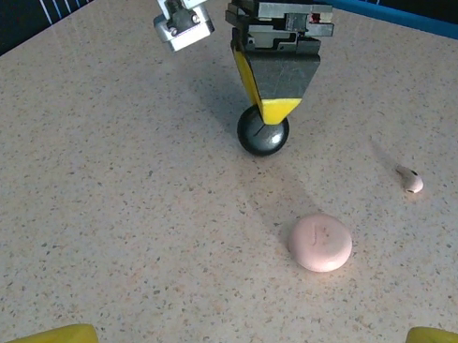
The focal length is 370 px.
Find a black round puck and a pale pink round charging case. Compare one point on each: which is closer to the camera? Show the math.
Black round puck: at (263, 133), depth ≈ 33.6 cm
Pale pink round charging case: at (320, 243), depth ≈ 27.7 cm
Comparison: 27.7 < 33.6
Answer: pale pink round charging case
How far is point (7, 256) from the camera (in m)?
0.29
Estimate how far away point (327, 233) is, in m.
0.28
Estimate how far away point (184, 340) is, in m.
0.25
